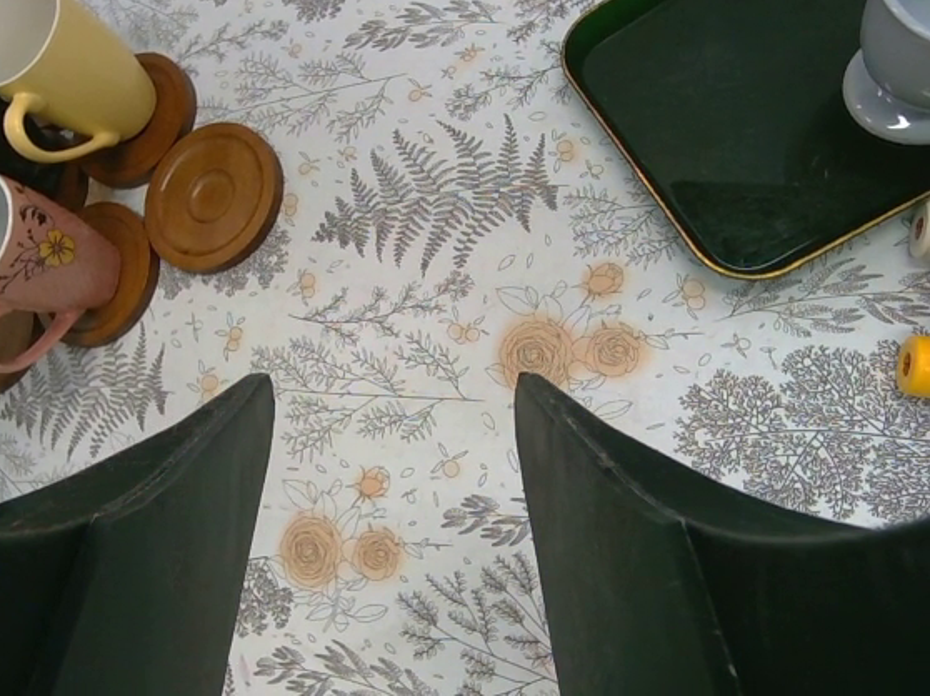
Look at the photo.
If this image were split down the middle into two tiles, which tile would lack the brown coaster at pixel (x=215, y=195), left or right?
=> Right
Which way does the grey-blue cup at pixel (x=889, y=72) travel if it's shoved outward, away from the photo's middle, left or right?
=> Right
